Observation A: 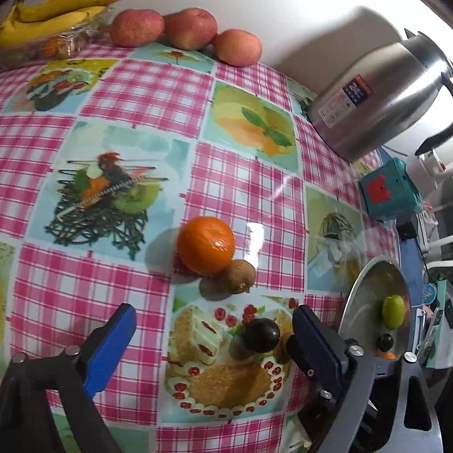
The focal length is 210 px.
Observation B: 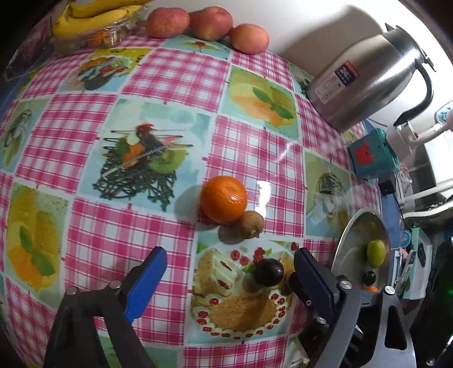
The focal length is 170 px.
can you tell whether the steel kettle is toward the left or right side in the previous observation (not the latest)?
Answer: right
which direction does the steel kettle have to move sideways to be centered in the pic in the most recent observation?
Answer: left
